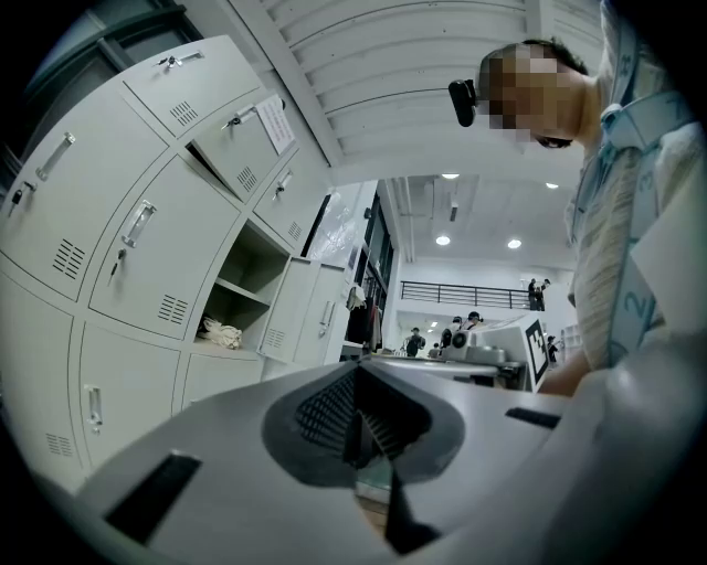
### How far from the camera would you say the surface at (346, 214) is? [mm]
1152 mm.

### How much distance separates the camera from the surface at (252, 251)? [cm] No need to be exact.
76 cm.

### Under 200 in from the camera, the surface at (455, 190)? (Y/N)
Y.

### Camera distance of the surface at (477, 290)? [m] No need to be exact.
5.16 m.

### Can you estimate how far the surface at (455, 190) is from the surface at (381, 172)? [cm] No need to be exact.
338 cm.

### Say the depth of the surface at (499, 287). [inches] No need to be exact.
190 in.

